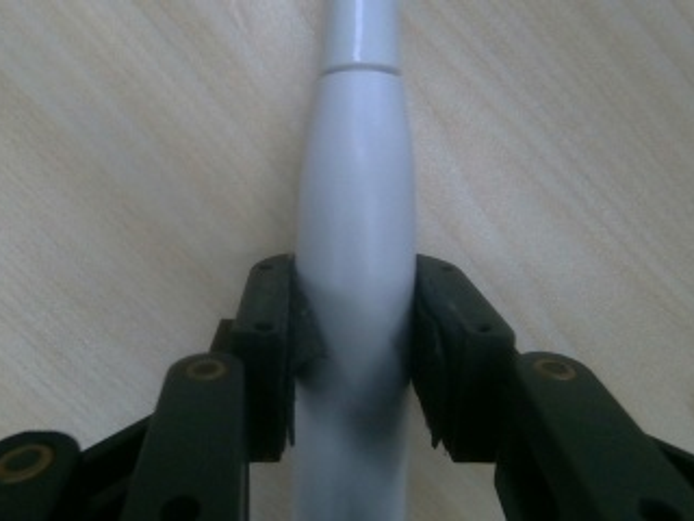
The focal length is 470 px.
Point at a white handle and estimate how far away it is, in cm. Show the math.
Location: (358, 163)
Endpoints: (295, 260), (415, 261)
Span in pixels = √((415 − 295)² + (261 − 260)²) = 120 px
Actual span ≈ 2.2 cm
Distance = focal length × actual span ÷ span in pixels = 470 × 2.2 ÷ 120 = 8.6 cm
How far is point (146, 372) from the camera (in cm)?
11.6
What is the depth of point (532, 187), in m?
0.11
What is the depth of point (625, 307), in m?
0.12
